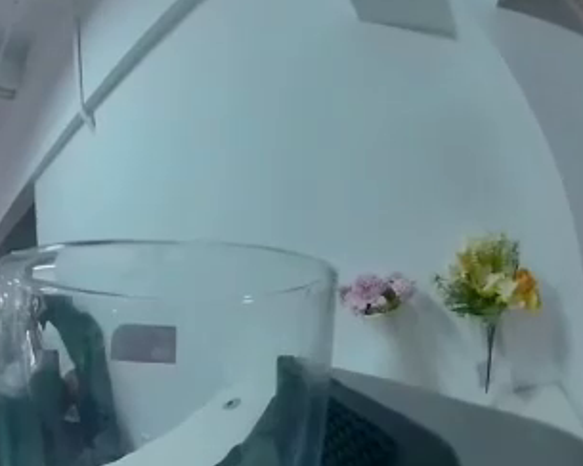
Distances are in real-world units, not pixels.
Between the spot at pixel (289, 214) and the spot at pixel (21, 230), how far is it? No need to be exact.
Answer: approx. 3.43 meters
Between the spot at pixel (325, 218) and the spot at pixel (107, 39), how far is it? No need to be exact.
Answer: approx. 1.34 meters
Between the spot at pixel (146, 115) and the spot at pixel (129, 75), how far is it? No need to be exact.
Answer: approx. 0.28 meters
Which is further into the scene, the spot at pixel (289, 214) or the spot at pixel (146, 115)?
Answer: the spot at pixel (146, 115)
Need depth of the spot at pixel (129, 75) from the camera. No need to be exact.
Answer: approx. 1.04 meters
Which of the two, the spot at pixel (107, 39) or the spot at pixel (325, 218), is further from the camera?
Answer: the spot at pixel (107, 39)
